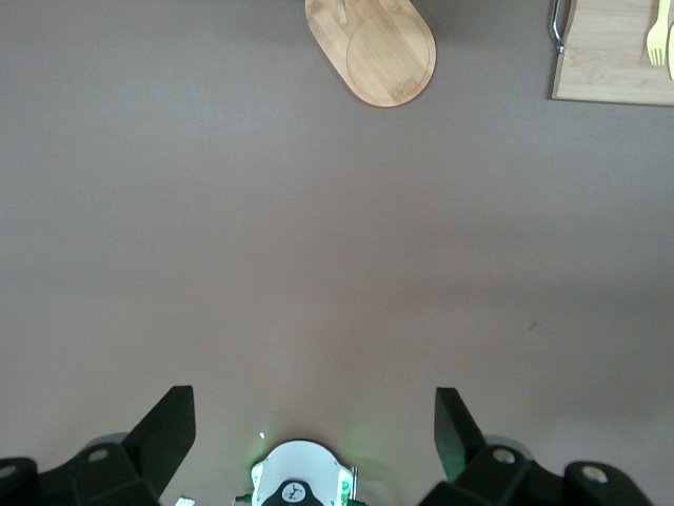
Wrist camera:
(1) Depth reading at the point at <609, 404>?
Solution: 71.6 cm
(2) How far is the point at <183, 329> from me, looking through this camera?
Solution: 70.5 cm
(3) What is the distance between the camera and the point at <634, 159>?
Solution: 62.0 cm
(4) Could you tell me how far apart the point at <610, 483> and the point at <609, 404> really are?
Solution: 77.8 cm
